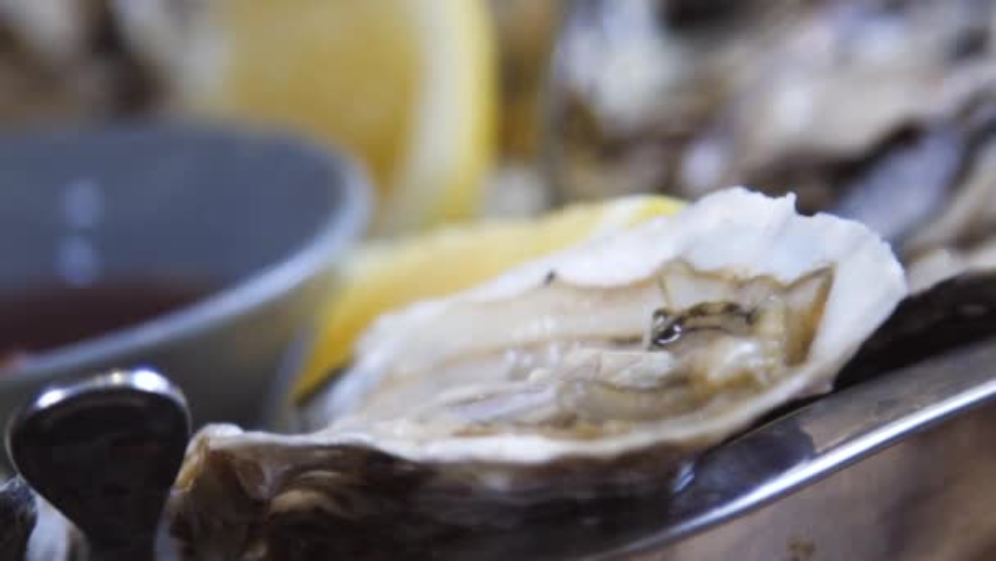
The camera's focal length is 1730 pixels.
Estimate how far from the lens the lemon slice @ (451, 268) is. I need it in cm.
Answer:
23.8 centimetres
